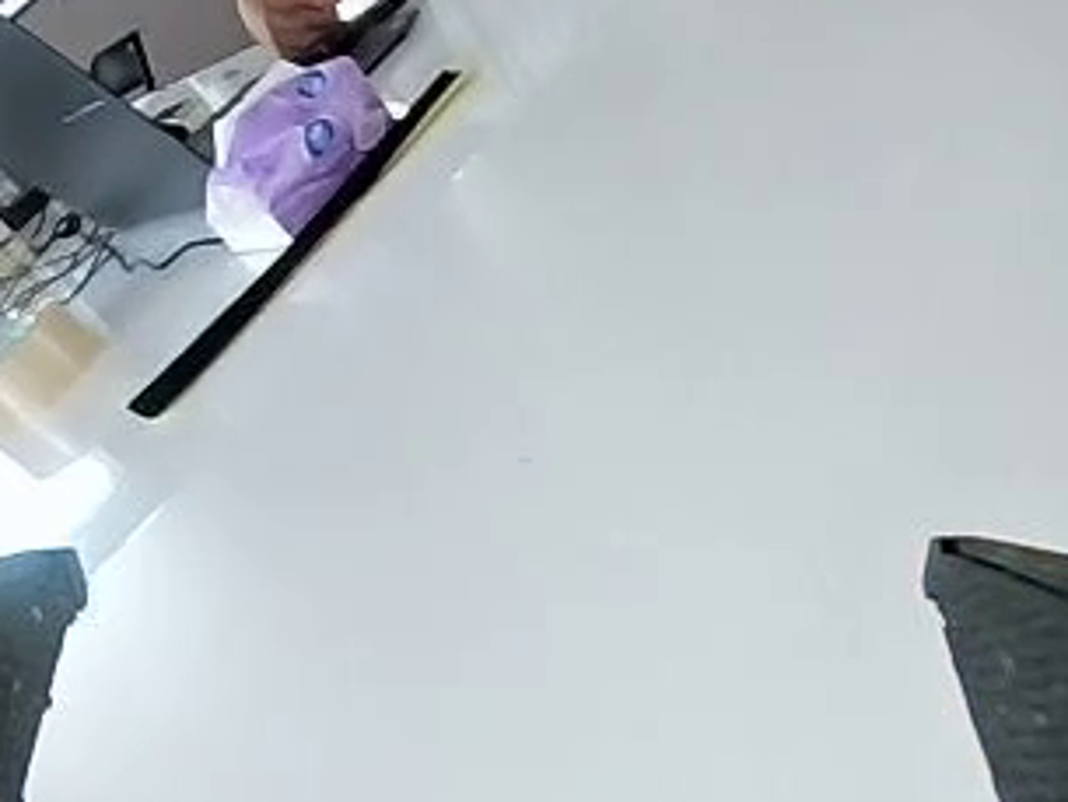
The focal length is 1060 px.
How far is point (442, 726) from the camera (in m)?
0.292
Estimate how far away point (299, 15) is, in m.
1.023
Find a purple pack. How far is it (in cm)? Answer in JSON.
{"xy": [306, 134], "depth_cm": 66.4}
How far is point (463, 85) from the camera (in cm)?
69.7
